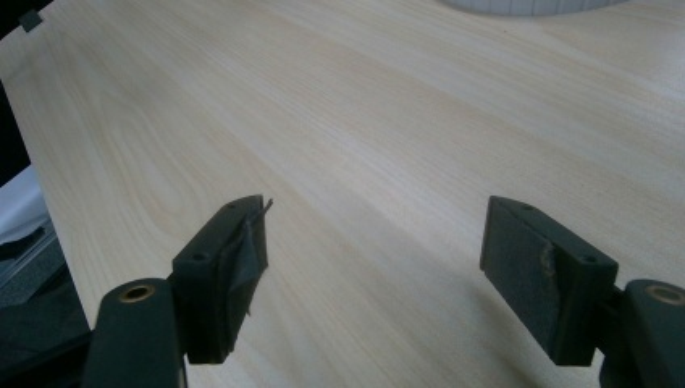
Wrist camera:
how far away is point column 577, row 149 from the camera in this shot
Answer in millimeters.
Roughly 134 millimeters.
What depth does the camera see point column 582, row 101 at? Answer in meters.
Roughly 0.143 meters.
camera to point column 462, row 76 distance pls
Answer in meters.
Roughly 0.167 meters.
